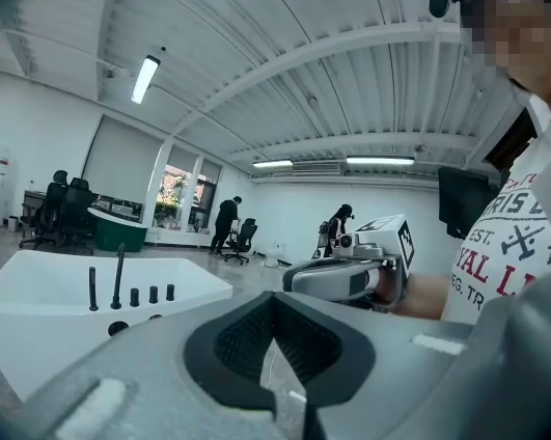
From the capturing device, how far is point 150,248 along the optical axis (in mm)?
2933

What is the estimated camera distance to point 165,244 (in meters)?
3.415

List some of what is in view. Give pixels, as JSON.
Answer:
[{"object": "tub", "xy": [39, 298]}]

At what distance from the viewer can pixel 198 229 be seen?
4.233 meters

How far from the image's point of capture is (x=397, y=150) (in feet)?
7.824

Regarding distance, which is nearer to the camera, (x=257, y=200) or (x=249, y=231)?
(x=249, y=231)

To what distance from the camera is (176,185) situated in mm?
3561

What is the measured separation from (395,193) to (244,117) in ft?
12.173

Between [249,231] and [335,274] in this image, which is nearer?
[335,274]

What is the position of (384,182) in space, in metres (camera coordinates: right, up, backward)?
(2.444, 0.838, -3.075)

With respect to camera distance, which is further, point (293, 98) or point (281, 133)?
point (281, 133)

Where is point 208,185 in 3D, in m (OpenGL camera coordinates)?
(-1.998, 1.034, -4.345)

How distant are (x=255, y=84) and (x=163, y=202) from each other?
3330 millimetres

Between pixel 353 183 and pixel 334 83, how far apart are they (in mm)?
2671

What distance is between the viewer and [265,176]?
17.026ft

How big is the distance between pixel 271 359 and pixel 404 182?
383.7 cm

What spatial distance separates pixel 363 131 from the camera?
2.217 metres

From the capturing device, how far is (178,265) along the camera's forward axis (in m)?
1.395
